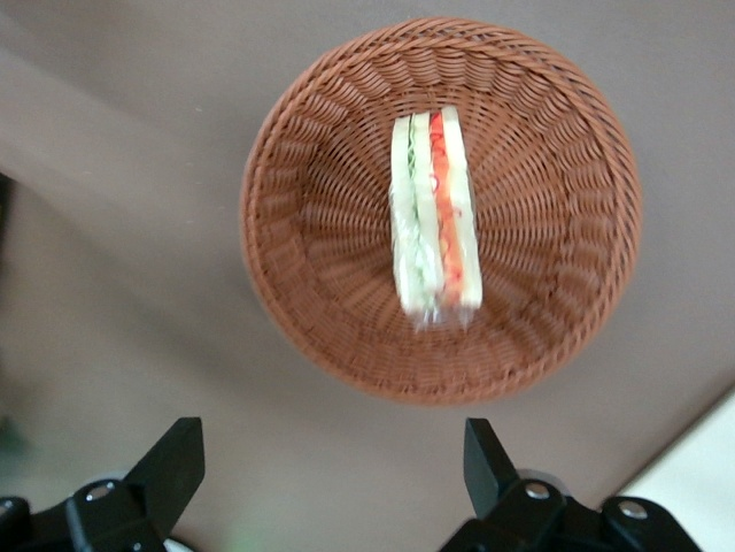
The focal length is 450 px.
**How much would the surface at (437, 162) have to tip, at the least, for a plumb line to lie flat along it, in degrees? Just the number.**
43

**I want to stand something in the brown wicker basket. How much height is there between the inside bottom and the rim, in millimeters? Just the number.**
43

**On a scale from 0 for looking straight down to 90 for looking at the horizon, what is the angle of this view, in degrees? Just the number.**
22

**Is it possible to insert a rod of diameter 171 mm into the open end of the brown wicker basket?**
yes

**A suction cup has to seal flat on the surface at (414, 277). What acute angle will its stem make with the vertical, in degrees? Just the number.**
39

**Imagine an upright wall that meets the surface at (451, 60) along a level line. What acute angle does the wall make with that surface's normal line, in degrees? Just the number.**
61

